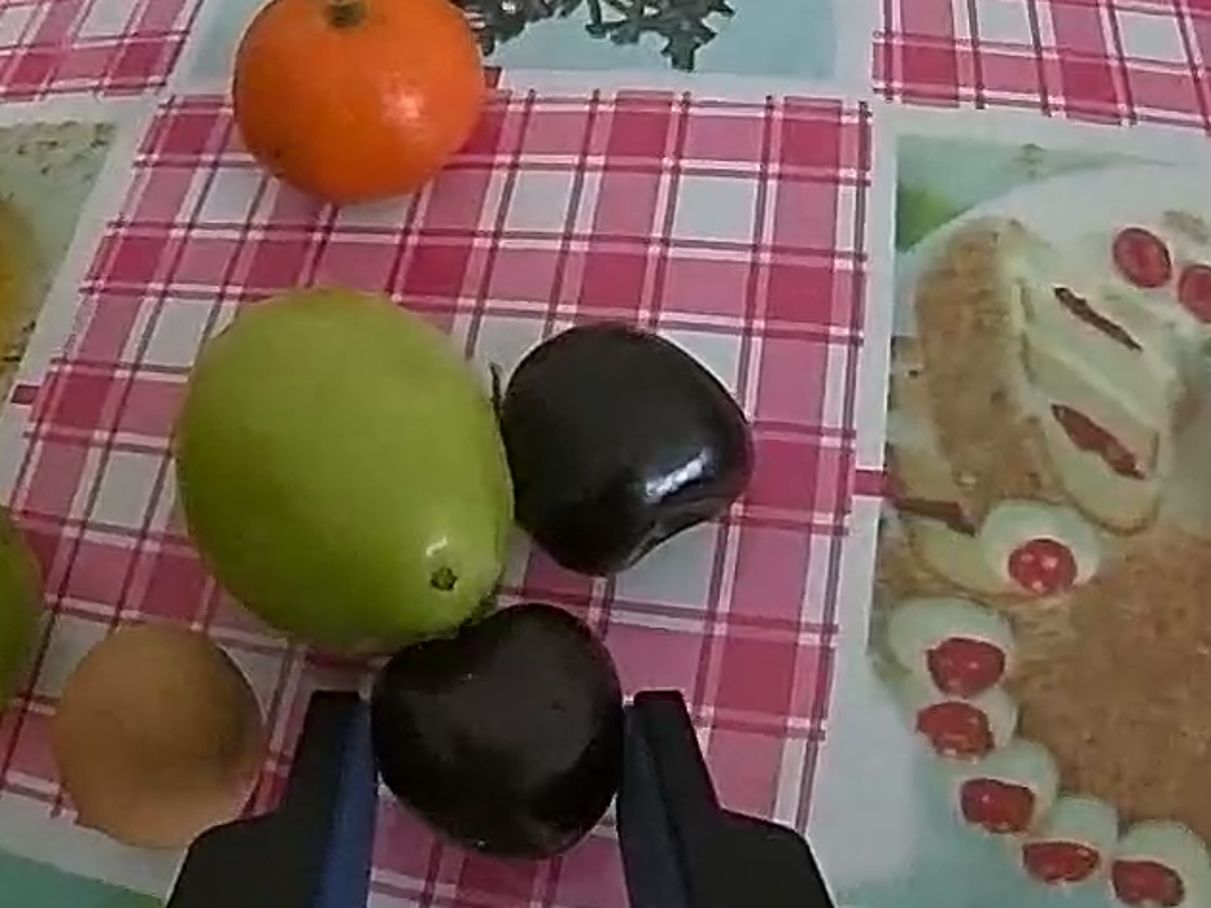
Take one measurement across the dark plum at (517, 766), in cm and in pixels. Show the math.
Physical size: about 2.6 cm
Edges: (457, 630), (556, 855)
Size in pixels = sqrt((556 - 457)^2 + (855 - 630)^2) = 246 px
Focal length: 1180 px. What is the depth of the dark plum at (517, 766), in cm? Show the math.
Distance from the camera = focal length * physical size / size in pixels = 1180 * 2.6 / 246 = 12.5 cm
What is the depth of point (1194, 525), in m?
0.132
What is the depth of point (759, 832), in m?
0.092
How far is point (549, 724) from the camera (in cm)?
11.9
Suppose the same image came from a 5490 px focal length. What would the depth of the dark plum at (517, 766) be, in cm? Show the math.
Distance from the camera = focal length * physical size / size in pixels = 5490 * 2.6 / 246 = 58.0 cm
